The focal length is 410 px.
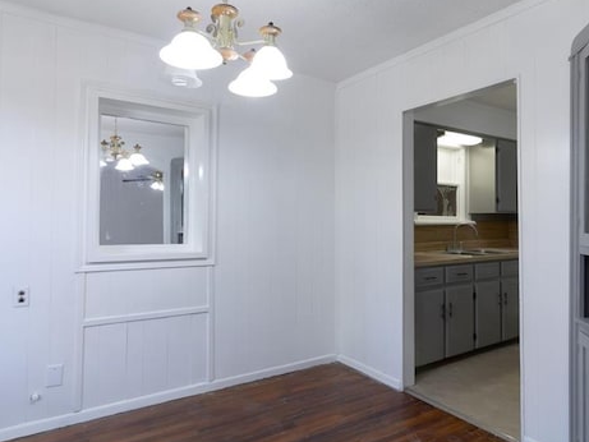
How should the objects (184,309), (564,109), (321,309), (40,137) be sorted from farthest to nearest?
(321,309), (184,309), (40,137), (564,109)

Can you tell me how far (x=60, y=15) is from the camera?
2.65 metres

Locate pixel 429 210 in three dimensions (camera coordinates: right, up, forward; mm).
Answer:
(1312, 105, 3906)

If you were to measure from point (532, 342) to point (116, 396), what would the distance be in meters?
2.71

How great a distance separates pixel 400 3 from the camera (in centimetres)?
241

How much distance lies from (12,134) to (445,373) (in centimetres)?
372

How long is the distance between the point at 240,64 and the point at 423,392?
2996mm

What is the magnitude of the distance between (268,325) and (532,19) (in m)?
2.87

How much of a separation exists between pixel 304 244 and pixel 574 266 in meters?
2.14

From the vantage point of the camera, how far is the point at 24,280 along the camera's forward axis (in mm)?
2572

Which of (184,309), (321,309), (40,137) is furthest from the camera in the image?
(321,309)

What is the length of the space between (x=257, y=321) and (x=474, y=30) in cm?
270

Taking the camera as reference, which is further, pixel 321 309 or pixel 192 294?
pixel 321 309

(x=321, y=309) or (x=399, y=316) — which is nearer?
(x=399, y=316)

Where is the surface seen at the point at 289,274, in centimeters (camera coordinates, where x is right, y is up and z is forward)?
(-4, -47, 362)

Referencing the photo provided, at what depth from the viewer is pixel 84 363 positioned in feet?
9.02

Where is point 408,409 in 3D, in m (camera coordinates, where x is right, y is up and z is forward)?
(0.81, -1.34, 2.89)

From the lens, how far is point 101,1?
2464mm

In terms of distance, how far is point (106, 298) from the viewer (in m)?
2.83

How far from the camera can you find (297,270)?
366 centimetres

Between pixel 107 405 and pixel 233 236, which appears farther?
pixel 233 236

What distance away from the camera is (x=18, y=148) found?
100 inches

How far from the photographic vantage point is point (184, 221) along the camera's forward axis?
3.29 metres
